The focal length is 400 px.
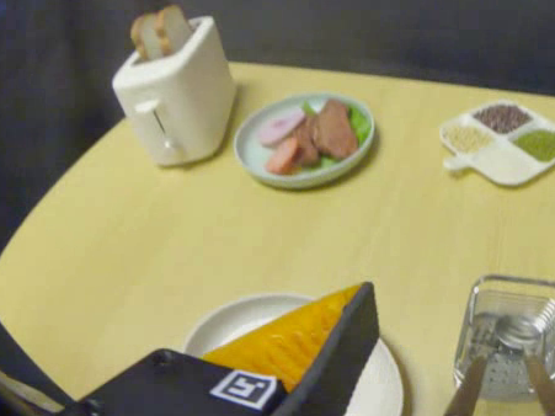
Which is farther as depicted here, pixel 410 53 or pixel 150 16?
pixel 410 53

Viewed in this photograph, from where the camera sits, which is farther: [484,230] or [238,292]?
[238,292]

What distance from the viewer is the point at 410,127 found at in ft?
1.761

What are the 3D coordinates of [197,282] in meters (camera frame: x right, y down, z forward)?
(-0.103, 0.100, 0.471)

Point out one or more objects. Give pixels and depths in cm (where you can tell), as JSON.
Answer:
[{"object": "table", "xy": [430, 228], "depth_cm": 41.5}, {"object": "white plate", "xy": [374, 401], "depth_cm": 30.3}, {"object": "food plate", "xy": [305, 138], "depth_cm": 54.4}, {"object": "wire cutlery holder", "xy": [513, 336]}, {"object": "toaster", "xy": [175, 94], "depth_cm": 54.1}, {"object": "divided dish", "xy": [507, 143], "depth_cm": 44.4}]

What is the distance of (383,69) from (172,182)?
18.25 inches

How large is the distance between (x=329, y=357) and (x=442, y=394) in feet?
0.871

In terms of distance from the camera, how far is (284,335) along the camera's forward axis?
0.120m

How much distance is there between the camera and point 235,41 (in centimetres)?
89.2

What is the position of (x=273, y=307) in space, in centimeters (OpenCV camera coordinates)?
(-1.2, 10.8, 38.7)

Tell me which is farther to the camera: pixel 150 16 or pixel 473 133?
pixel 150 16

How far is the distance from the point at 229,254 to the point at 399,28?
520 millimetres

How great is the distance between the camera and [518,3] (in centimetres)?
46.3

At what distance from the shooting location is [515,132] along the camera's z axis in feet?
1.485

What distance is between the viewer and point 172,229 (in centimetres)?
54.1

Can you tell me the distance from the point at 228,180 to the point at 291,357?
0.476 metres

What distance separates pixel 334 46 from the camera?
2.440 feet

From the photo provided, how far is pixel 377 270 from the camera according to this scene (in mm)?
404
